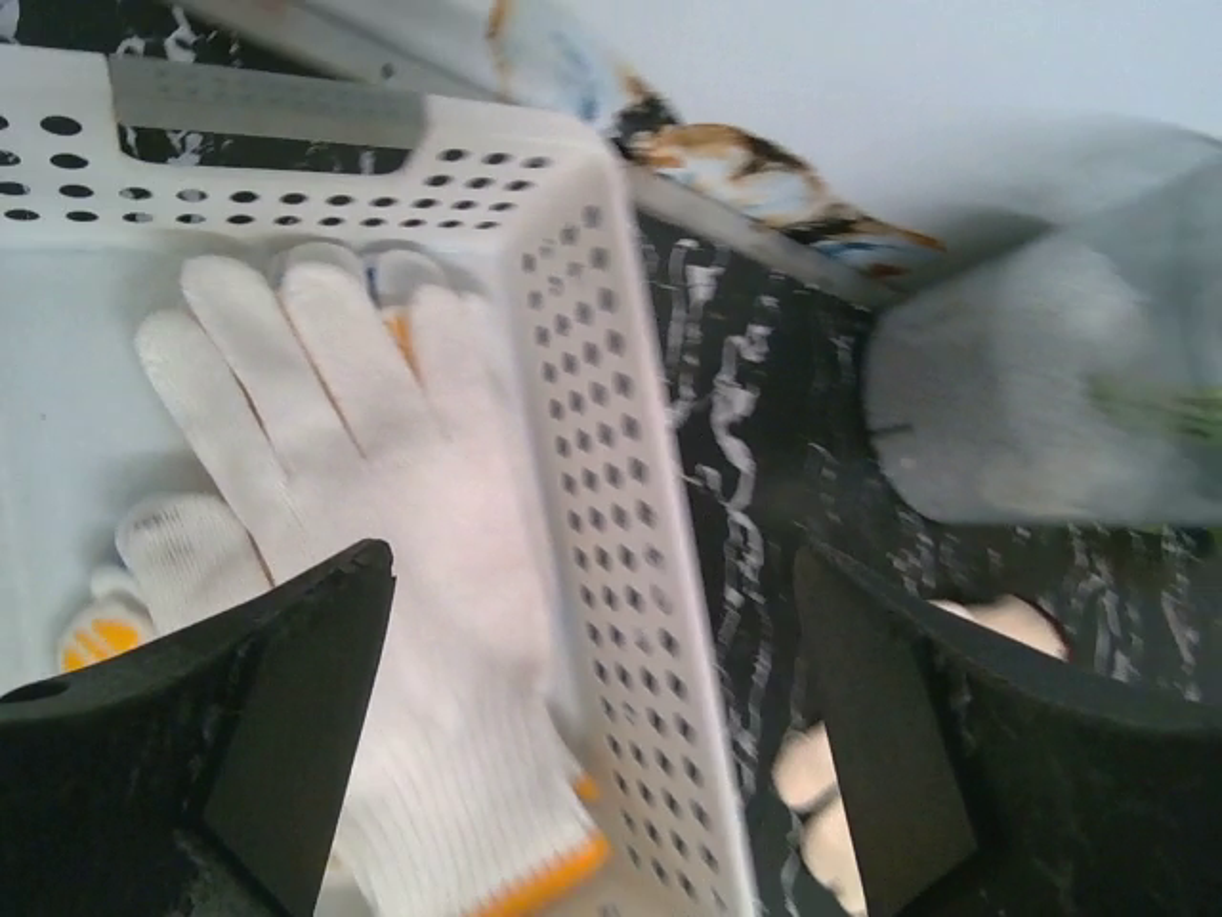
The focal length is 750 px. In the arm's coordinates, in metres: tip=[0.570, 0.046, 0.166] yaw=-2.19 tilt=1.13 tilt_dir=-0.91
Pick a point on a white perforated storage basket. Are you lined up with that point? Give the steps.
White perforated storage basket: at (510, 191)
Spot straight below the gripper: (407, 574)
Error right in the picture: about 0.022 m
Error up in the picture: about 0.134 m
Picture right, in the arm's axes = (cos(yaw), sin(yaw)) = (cos(-2.19), sin(-2.19)) = (-0.580, -0.814)
Picture up, in the arm's axes = (-sin(yaw), cos(yaw)) = (0.814, -0.580)
Move = error right * picture right + error up * picture up = 0.022 * (-0.580, -0.814) + 0.134 * (0.814, -0.580) = (0.096, -0.096) m
Goal = tip + move = (0.570, 0.046) + (0.096, -0.096) = (0.666, -0.050) m
Distance to move = sqrt(0.096^2 + (-0.096)^2) = 0.136 m
Lined up (within 0.02 m)? 0.136 >= 0.02, so no
